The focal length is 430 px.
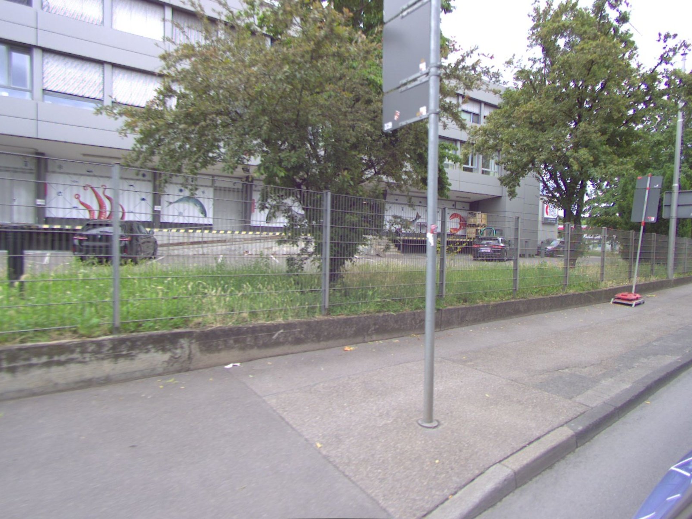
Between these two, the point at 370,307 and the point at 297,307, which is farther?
the point at 370,307

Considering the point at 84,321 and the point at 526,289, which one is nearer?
the point at 84,321

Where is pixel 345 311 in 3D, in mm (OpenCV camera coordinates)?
(-12, 670, 5789)

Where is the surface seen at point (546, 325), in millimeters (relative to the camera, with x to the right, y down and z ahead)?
(3692, 1165, 7991)

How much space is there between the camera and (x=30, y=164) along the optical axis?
19135 millimetres

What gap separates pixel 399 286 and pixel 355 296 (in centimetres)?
140

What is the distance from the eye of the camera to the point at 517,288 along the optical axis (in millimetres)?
8894

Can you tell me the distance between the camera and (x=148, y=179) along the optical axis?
2188cm

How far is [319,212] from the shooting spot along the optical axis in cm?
753

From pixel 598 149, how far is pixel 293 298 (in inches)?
457

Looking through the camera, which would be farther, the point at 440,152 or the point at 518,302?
the point at 518,302

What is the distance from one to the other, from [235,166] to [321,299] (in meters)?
2.06

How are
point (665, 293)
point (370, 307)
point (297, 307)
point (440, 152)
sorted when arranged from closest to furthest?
point (440, 152) < point (297, 307) < point (370, 307) < point (665, 293)

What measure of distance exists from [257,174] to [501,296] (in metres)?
5.26

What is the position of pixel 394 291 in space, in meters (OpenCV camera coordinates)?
(0.85, 0.55, 7.62)

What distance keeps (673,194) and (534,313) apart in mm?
12200

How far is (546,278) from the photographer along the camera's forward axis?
35.0 feet

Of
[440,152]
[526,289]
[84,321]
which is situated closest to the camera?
[440,152]

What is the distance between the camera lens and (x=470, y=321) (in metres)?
7.50

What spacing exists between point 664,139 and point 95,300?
3402 centimetres

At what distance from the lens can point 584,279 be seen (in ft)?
37.3

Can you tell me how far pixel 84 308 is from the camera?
3.89m

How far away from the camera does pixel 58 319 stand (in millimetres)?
3882
